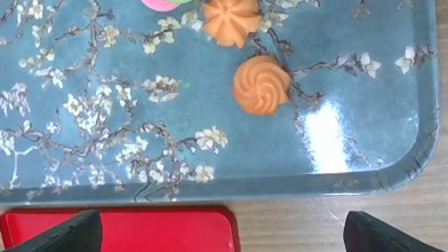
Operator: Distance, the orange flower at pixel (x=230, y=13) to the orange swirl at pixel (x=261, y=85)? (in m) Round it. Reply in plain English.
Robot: The orange swirl at pixel (x=261, y=85) lies at a distance from the orange flower at pixel (x=230, y=13) of about 0.05 meters.
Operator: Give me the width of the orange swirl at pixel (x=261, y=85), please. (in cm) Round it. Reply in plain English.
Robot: Width-wise, the orange swirl at pixel (x=261, y=85) comes in at 4 centimeters.
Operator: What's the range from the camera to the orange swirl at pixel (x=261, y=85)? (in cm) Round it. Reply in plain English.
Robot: The distance from the camera to the orange swirl at pixel (x=261, y=85) is 30 centimeters.
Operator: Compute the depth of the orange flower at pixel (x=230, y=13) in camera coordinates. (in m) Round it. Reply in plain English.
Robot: Seen from the camera, the orange flower at pixel (x=230, y=13) lies at a depth of 0.30 meters.
